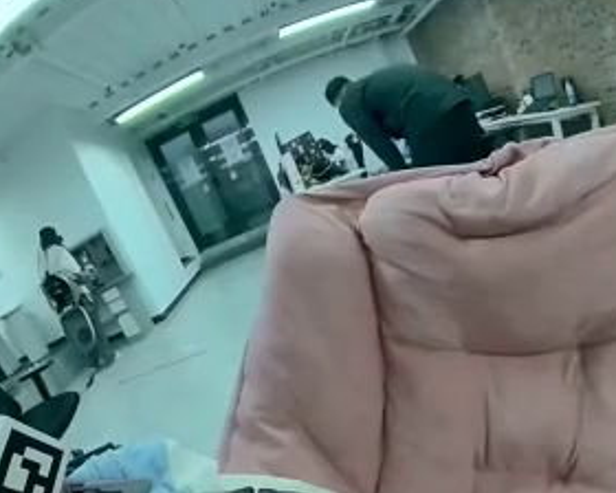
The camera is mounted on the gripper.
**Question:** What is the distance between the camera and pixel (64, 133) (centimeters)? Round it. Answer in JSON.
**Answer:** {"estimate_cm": 318}

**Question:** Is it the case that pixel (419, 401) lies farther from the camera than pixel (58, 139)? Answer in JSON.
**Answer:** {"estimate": false}

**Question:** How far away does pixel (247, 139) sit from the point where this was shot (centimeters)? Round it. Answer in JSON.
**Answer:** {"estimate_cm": 508}

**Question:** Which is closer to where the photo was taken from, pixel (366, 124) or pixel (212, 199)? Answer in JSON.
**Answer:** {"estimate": "pixel (366, 124)"}

